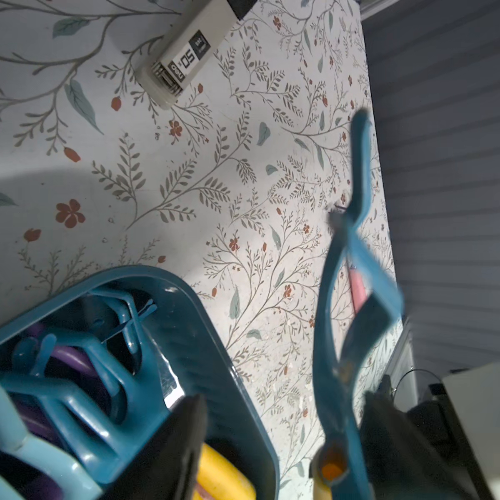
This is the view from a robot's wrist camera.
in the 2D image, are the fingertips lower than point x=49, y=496 No.
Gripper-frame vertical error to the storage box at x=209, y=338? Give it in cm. You'd move 5.0 centimeters down.
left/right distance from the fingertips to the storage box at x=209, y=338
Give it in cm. That's 4.8 centimeters left.
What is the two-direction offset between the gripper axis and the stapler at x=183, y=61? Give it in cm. You'd move 7.0 centimeters left and 11.1 centimeters up.
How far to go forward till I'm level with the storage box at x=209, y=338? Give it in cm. 8.5 centimeters ahead.
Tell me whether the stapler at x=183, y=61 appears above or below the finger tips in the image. In the image, the stapler at x=183, y=61 is above the finger tips.
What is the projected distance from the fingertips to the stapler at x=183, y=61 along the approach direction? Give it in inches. 7.1 inches ahead.
